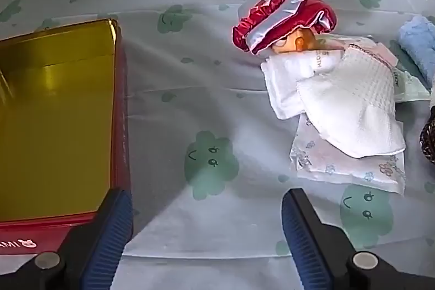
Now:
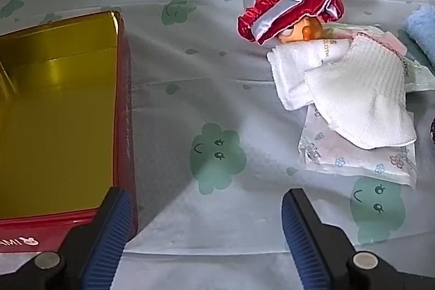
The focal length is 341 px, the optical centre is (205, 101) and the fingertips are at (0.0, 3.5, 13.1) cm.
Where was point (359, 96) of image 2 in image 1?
[350, 106]
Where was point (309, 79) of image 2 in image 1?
[301, 89]
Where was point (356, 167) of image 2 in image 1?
[346, 175]
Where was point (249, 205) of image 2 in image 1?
[241, 211]
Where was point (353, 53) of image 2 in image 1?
[344, 65]
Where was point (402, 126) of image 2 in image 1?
[391, 135]
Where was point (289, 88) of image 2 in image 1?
[282, 98]
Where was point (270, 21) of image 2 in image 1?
[264, 32]
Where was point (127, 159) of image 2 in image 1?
[123, 164]
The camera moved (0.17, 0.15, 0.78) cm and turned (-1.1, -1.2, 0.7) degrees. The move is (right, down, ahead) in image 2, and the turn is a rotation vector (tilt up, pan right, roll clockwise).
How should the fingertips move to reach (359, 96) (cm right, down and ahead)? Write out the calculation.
In image 1: (350, 106)
Lens distortion: too large to triangulate
Estimated depth: about 23.8 cm
Right of the camera: about 11.7 cm
Down from the camera: about -0.4 cm
Offset = (right, down, depth) - fingertips = (11.7, -0.4, 23.8) - (0.0, 3.5, 13.1) = (11.7, -3.9, 10.7) cm
Between the fingers? no
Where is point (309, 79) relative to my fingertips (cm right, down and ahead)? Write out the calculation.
In image 1: (301, 89)
Lens distortion: small
Without the rotation = (301, 89) rotated by (1.1, 1.2, -0.7) degrees = (309, 81)
Disparity in y = 81 - 79 = 2 px, too small to triangulate
Estimated depth: about 26.4 cm
Right of the camera: about 8.4 cm
Down from the camera: about -1.7 cm
Offset = (right, down, depth) - fingertips = (8.4, -1.7, 26.4) - (0.0, 3.5, 13.1) = (8.4, -5.2, 13.3) cm
Between the fingers? no
